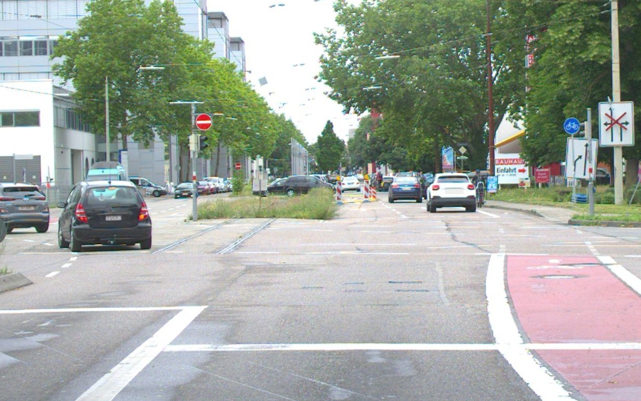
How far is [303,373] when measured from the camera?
13988 mm

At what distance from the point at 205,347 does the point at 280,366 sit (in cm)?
180

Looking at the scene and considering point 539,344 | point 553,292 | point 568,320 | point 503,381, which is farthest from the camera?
point 553,292

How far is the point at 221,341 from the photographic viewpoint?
16524mm

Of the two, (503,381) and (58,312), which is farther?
(58,312)

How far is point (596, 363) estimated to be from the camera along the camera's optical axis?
14427mm

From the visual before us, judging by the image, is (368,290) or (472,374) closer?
(472,374)

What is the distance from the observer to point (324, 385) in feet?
42.7

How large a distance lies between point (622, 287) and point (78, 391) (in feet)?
39.8

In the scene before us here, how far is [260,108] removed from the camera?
64325mm

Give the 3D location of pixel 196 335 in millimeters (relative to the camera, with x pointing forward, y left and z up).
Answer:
(17131, 1202, -1304)

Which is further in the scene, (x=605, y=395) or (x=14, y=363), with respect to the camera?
(x=14, y=363)

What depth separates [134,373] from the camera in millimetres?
14082

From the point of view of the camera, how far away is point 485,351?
15.4 meters

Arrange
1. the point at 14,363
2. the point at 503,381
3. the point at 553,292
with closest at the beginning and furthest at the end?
the point at 503,381
the point at 14,363
the point at 553,292

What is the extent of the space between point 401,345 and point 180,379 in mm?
3093

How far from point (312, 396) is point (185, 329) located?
18.0 ft

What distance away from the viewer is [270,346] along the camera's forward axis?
1593 cm

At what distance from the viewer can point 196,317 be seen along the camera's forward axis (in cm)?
1925

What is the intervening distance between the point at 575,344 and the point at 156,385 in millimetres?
4441

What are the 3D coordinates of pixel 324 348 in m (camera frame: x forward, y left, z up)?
(15.79, -0.03, -1.32)

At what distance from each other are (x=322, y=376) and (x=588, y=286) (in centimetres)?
1096

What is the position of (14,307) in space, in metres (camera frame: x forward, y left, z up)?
(22.09, 3.83, -1.33)
